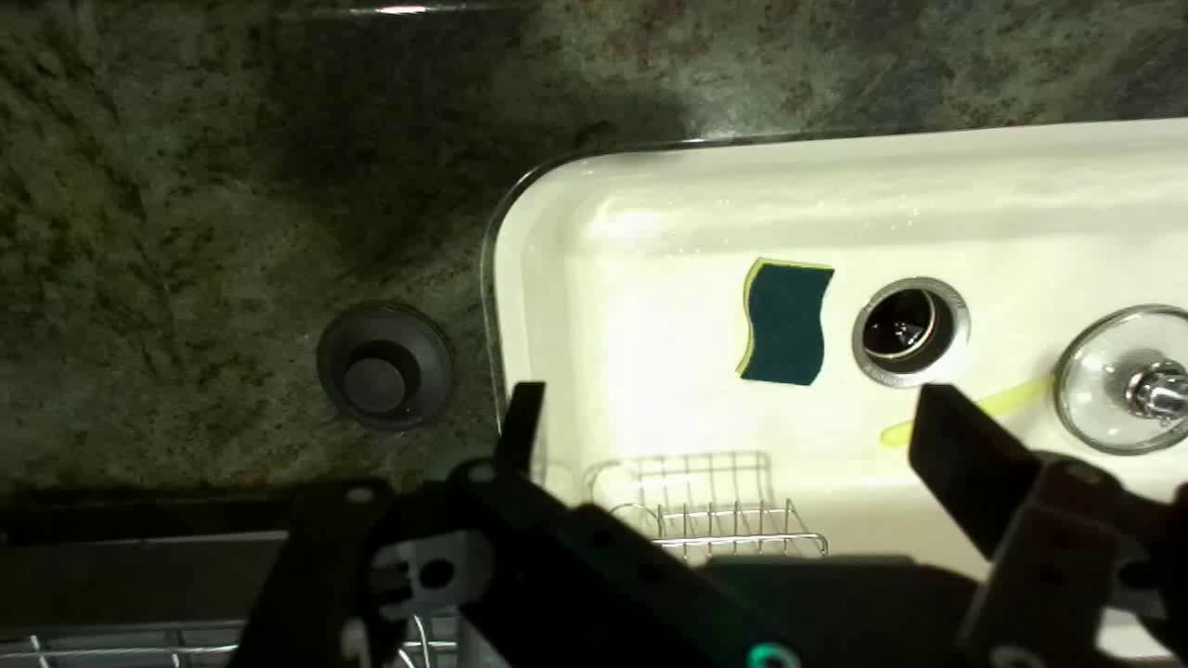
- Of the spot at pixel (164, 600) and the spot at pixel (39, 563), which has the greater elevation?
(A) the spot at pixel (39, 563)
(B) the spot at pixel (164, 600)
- B
